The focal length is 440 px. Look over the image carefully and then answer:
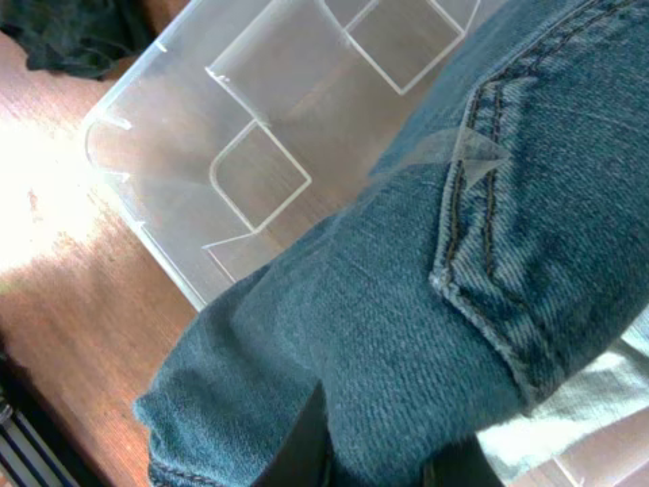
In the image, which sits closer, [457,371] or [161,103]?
[457,371]

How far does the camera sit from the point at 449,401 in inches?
2.58

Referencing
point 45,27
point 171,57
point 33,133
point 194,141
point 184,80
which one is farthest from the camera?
point 33,133

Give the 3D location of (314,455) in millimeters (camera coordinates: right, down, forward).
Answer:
(-1, 30, 63)

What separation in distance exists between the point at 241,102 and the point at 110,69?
0.149 m

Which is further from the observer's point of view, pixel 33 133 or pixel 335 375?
pixel 33 133

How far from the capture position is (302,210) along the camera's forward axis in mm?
388

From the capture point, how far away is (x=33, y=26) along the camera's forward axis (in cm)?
40.7

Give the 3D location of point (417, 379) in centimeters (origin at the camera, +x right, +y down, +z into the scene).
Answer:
(1.4, 2.1, 6.7)

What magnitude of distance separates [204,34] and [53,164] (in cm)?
25.8

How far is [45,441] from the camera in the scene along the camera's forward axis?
43.5cm

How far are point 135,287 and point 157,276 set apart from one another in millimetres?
25

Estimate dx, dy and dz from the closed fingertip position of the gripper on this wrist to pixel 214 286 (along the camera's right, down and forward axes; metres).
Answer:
(-0.075, -0.008, 0.187)

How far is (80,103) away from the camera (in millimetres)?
439

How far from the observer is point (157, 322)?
422 mm

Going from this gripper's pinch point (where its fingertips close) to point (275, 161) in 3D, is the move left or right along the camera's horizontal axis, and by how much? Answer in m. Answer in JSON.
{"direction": "left", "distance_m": 0.049}

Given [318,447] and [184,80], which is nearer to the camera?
[318,447]

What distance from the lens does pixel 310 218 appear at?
38.7 centimetres

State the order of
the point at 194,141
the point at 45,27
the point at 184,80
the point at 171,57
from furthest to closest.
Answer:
the point at 45,27 > the point at 194,141 > the point at 184,80 > the point at 171,57

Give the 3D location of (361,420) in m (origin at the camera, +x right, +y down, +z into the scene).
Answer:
(0.006, 0.027, 0.068)

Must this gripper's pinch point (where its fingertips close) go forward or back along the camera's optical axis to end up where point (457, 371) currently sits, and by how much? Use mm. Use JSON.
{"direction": "back", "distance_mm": 28}

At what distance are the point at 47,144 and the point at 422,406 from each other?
19.45 inches

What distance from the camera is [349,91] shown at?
14.83 inches

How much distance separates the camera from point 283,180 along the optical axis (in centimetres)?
39.2

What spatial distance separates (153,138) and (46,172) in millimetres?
196

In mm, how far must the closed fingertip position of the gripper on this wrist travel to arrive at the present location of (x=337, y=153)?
306

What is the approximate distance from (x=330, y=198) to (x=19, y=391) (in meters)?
0.365
